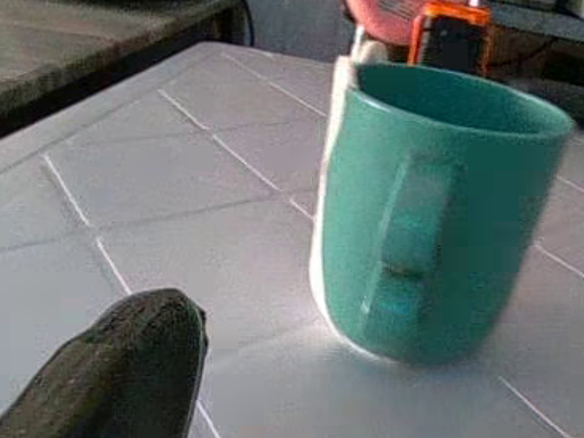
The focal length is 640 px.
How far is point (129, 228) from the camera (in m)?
0.300
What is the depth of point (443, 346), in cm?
22.6
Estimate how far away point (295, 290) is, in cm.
27.5
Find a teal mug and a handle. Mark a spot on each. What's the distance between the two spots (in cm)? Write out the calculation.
Teal mug: pixel (441, 161), depth ≈ 18.5 cm
Handle: pixel (420, 195), depth ≈ 18.8 cm
Gap in the image plane ≈ 1.1 cm
Depth gap = 18.8 − 18.5 = 0.3 cm
Distance = √(gap in the image plane² + depth gap²) = √(1.1² + 0.3²) = 1.1 cm
